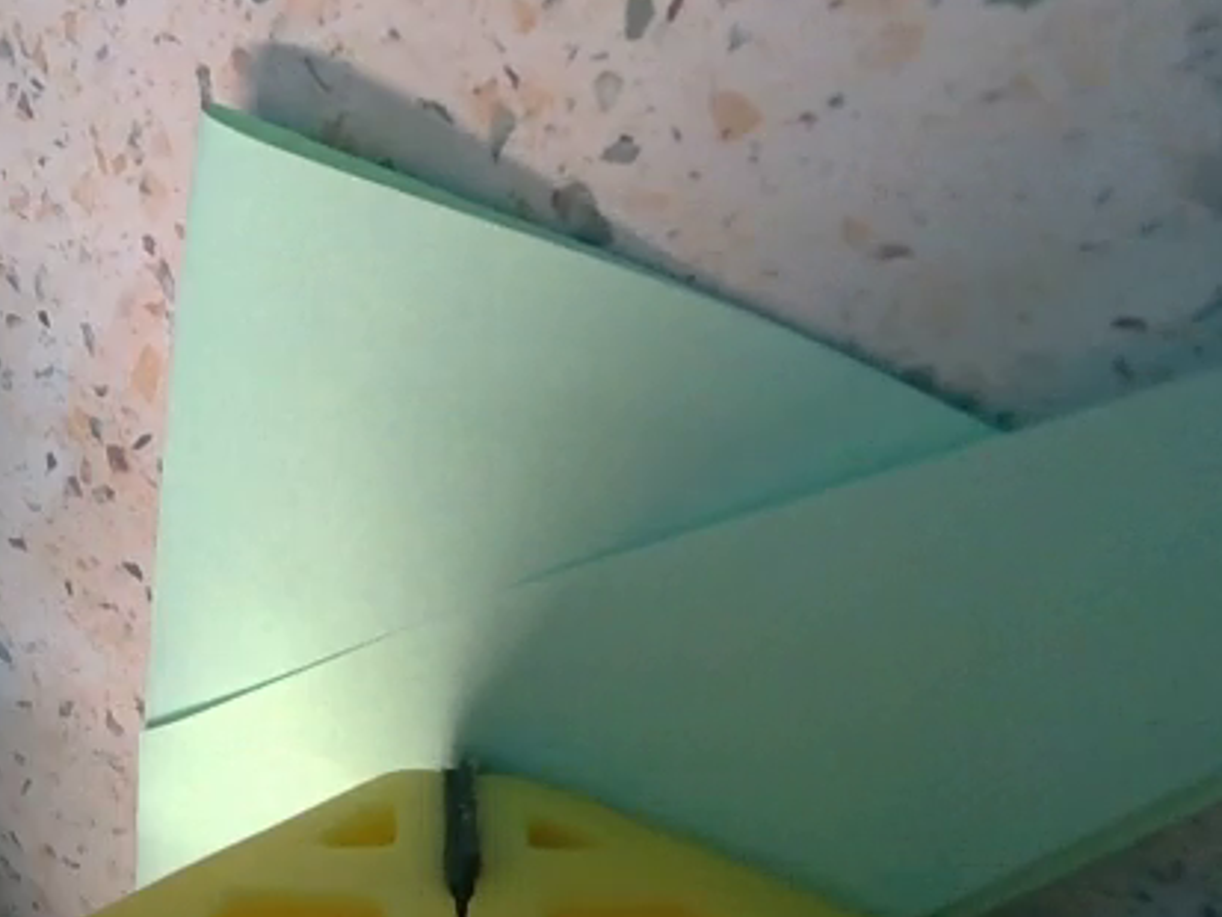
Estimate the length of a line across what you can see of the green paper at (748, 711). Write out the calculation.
Real size ≈ 2.3 cm
Edge pixels: (694, 533), (800, 878)
Size in the image = √((800 − 694)² + (878 − 533)²) = 361 px
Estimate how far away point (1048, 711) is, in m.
0.062
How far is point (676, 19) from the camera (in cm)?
6.7
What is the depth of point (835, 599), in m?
0.068
